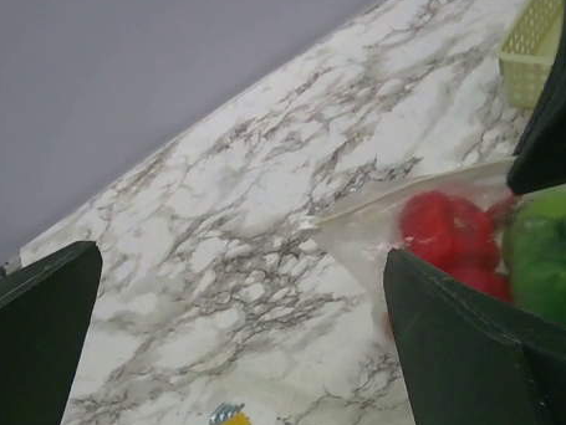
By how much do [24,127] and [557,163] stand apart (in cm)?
67.7

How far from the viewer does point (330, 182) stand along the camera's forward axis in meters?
0.628

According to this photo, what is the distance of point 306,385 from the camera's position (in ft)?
1.581

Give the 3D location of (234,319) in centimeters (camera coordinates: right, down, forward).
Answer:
(-5.5, 12.2, 55.5)

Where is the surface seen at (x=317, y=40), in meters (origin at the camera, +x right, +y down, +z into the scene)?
(0.059, -0.294, 0.827)

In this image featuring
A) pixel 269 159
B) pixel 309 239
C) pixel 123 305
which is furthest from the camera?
pixel 269 159

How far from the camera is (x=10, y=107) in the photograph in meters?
0.655

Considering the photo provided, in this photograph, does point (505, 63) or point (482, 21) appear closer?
point (505, 63)

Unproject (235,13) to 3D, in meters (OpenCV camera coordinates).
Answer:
(-0.073, -0.307, 0.737)

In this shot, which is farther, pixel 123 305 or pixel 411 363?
pixel 123 305

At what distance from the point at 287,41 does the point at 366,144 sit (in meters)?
0.278

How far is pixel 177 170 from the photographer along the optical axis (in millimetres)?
752

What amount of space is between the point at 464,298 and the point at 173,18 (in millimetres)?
693

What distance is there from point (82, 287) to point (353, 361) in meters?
0.389

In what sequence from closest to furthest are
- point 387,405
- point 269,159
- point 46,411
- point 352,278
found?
point 46,411 → point 387,405 → point 352,278 → point 269,159

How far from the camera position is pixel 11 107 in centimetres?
65.6

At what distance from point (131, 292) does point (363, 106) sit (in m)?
0.408

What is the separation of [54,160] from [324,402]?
54.0 centimetres

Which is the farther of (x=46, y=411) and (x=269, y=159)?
(x=269, y=159)

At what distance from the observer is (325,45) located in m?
0.812

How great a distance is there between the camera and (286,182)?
0.655 meters

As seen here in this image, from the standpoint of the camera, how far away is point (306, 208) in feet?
2.019

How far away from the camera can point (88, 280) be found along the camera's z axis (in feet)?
0.448
